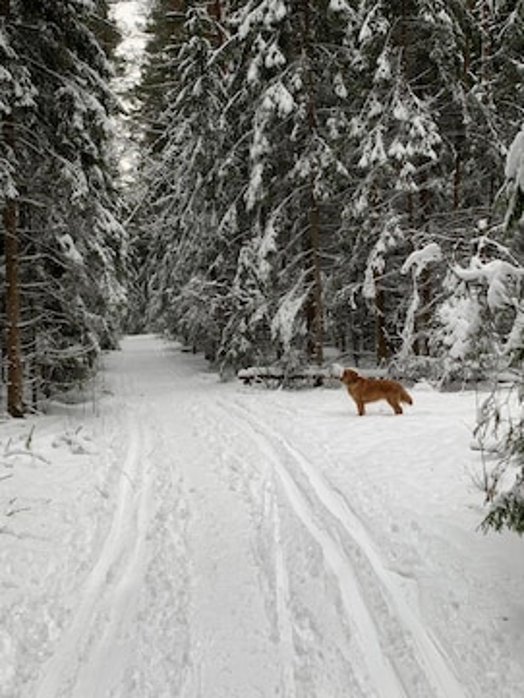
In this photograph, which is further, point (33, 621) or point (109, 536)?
point (109, 536)

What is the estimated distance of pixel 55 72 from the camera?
10013 millimetres

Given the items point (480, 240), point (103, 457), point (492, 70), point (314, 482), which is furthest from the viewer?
point (492, 70)

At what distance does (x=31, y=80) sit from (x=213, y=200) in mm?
7489

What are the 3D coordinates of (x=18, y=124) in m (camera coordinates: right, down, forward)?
(-4.04, -3.73, 9.80)

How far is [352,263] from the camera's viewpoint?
14.8 metres

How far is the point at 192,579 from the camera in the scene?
4.91m

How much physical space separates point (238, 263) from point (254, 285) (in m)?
0.69

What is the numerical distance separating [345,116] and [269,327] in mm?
5496

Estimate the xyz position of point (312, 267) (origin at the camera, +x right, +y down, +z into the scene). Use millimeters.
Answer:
(1167, -1948, 14445)

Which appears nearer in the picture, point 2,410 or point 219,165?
point 2,410

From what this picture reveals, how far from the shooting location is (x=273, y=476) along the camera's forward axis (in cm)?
749

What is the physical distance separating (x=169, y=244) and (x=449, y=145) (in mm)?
10397

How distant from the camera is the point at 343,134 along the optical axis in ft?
47.1

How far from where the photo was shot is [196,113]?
18.3 metres

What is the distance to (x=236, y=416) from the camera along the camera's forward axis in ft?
37.5

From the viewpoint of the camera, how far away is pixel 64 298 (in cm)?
1147

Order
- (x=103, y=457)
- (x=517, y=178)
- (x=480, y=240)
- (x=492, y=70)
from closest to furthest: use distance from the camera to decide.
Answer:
(x=517, y=178), (x=480, y=240), (x=103, y=457), (x=492, y=70)

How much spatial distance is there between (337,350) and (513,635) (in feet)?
54.0

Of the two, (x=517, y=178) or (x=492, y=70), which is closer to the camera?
(x=517, y=178)

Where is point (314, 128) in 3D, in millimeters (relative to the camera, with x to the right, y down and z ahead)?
(1169, -5022, 13687)

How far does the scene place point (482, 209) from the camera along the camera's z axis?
13.9 metres

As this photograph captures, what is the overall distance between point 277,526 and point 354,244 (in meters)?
10.1
